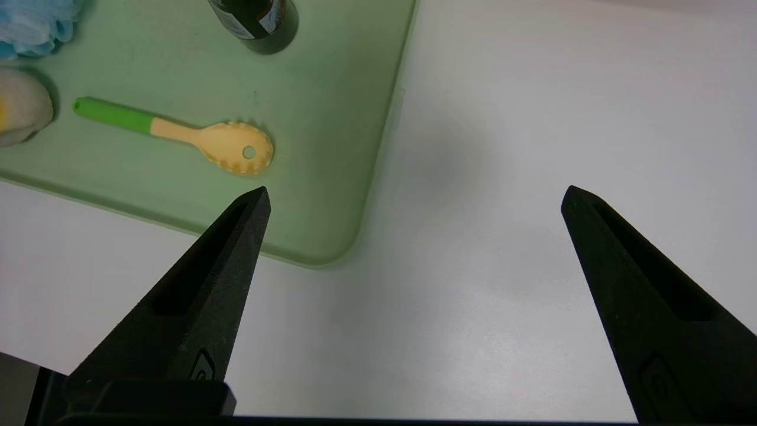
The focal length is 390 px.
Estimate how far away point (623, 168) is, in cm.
25.9
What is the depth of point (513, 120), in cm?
27.0
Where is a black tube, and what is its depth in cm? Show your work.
Pixel: (254, 18)
Edge pixels: (220, 20), (282, 20)
Size in the image = 282 - 220 = 62 px
Physical size ≈ 4.0 cm
Distance from the camera = focal length * physical size / size in the image = 390 * 4.0 / 62 = 25.2 cm
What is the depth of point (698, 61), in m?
0.26
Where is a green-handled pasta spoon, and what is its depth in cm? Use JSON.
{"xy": [177, 131], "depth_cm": 28.7}
